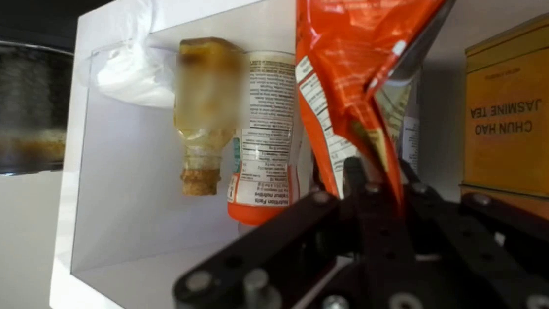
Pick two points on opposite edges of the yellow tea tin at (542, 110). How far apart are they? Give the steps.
Physical size ≈ 9.8 cm
Endpoints: (541, 197), (545, 13)
Apparent size = sqrt((545 - 541)^2 + (197 - 13)^2) = 184 px
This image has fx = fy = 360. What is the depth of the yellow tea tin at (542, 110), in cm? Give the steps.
Depth = focal length * physical size / apparent size = 360 * 9.8 / 184 = 19.2 cm
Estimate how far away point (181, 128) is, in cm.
27.5
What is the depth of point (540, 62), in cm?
19.6
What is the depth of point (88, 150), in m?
0.328
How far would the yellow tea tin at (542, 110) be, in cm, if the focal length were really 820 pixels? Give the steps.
Depth = focal length * physical size / apparent size = 820 * 9.8 / 184 = 43.7 cm
